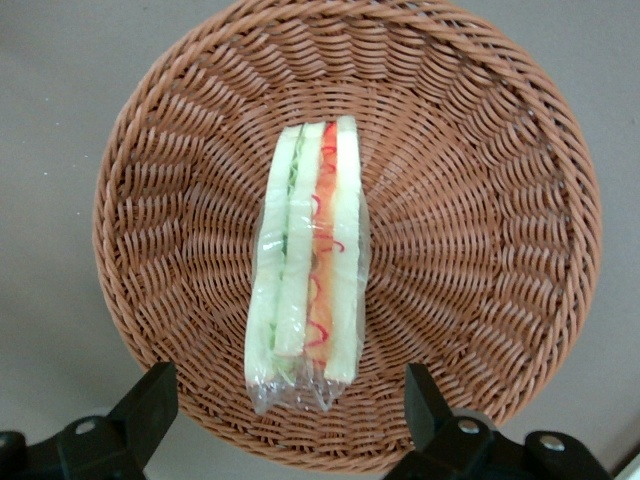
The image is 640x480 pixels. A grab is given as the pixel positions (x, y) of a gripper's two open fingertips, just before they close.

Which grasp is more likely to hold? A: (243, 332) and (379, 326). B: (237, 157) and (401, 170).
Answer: A

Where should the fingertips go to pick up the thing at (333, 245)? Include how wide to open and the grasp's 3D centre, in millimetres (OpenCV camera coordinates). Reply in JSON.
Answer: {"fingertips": [[214, 294], [404, 302]], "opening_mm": 89, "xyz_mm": [-7, 25, 181]}

